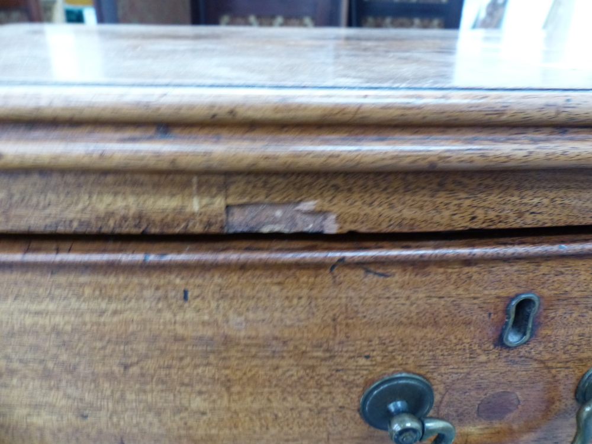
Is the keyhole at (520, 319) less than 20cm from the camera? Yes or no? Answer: no
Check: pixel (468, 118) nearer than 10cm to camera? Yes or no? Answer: no
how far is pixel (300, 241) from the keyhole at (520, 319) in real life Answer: approximately 9.6cm
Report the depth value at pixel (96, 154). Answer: approximately 20.7cm
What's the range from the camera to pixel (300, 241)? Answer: approximately 23.3cm
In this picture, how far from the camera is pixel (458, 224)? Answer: approximately 23.2cm
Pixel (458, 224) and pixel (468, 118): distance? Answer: approximately 4.3cm
